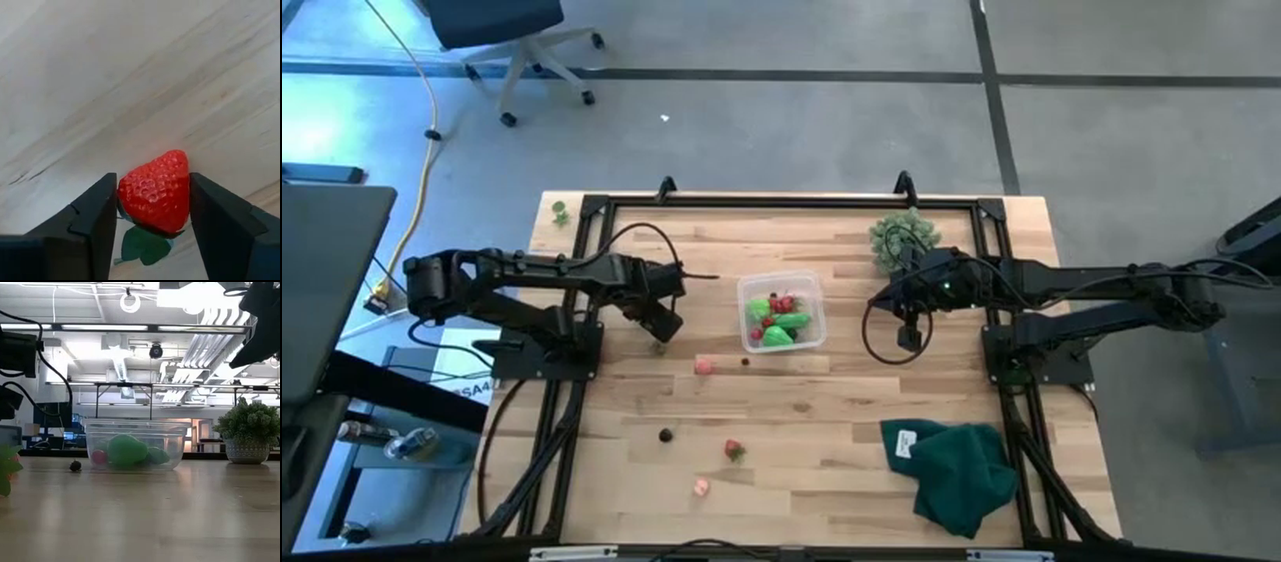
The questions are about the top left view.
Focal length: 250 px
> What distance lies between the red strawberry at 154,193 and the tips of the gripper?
0.5 in.
